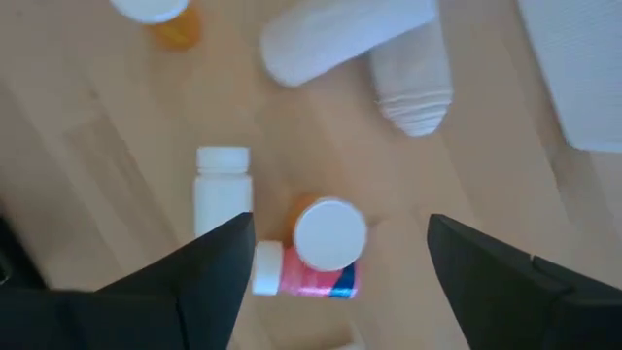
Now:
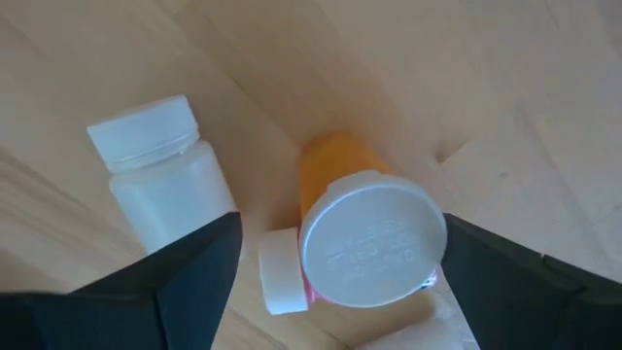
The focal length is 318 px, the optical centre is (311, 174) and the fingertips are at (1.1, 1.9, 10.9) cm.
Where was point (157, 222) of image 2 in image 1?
[212, 205]
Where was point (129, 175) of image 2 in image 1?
[209, 175]
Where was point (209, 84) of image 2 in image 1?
[258, 148]
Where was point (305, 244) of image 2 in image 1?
[298, 225]
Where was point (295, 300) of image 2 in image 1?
[273, 281]
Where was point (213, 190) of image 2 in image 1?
[247, 198]
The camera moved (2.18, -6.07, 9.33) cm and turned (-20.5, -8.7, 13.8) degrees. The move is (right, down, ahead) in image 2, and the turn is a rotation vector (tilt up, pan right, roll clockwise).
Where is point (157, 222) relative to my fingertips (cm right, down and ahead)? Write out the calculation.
Match in image 1: (212, 205)
Lens distortion: small
With the camera's turn undone = (212, 205) rotated by (20.5, 8.7, -13.8) degrees = (258, 108)
Parallax in y = 108 - 222 = -114 px
Pixels from centre = 108 - 174 = -66 px
Depth = (focal length * move down - pixels from centre * move ahead) / parallax = (318 * (-6.07) - (-66) * 9.33) / (-114) = (-1930.26 - (-615.78)) / (-114) = -1314.48 / (-114) = 11.5 cm
Right of the camera = (x - centre x) * depth / focal length = (157 - 311) * 11.5 / 318 = -5.6 cm
Down from the camera = (y - centre y) * depth / focal length = (222 - 174) * 11.5 / 318 = 1.7 cm
Offset = (right, down, depth) - fingertips = (-5.6, 1.7, 11.5) - (1.1, 1.9, 10.9) = (-6.7, -0.2, 0.6) cm
Between the fingers? no
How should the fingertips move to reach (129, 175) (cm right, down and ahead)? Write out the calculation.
Match in image 1: (209, 175)
Lens distortion: small
With the camera's turn undone = (209, 175) rotated by (20.5, 8.7, -13.8) degrees = (246, 79)
Parallax in x = 246 - 129 = 117 px
Pixels from centre = 246 - 311 = -65 px
Depth = (focal length * move right - pixels from centre * move ahead) / parallax = (318 * 2.18 - (-65) * 9.33) / 117 = (693.24 - (-606.45)) / 117 = 1299.69 / 117 = 11.1 cm
Right of the camera = (x - centre x) * depth / focal length = (129 - 311) * 11.1 / 318 = -6.4 cm
Down from the camera = (y - centre y) * depth / focal length = (175 - 174) * 11.1 / 318 = 0.0 cm
Offset = (right, down, depth) - fingertips = (-6.4, 0.0, 11.1) - (1.1, 1.9, 10.9) = (-7.5, -1.9, 0.2) cm
Between the fingers? no
